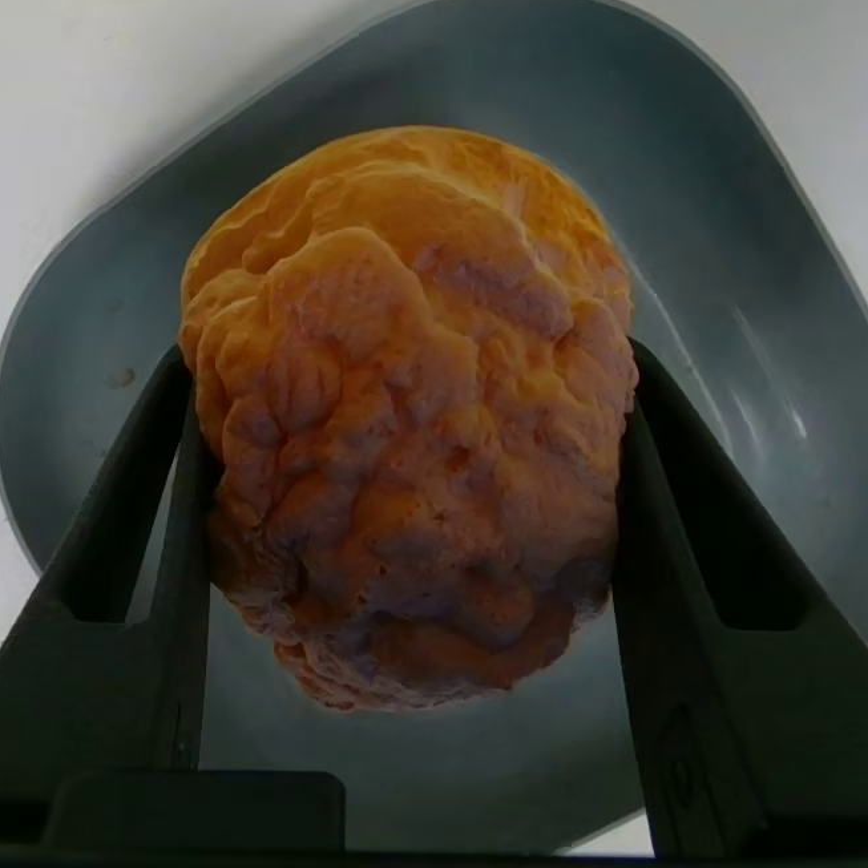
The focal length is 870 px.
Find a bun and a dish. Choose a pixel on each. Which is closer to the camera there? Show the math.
Bun: pixel (410, 416), depth ≈ 9.4 cm
Dish: pixel (749, 245), depth ≈ 14.8 cm
Compare the depths: 9.4 < 14.8
Answer: bun
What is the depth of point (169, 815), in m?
0.063
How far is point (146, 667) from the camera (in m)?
0.078
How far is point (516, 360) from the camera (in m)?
0.097
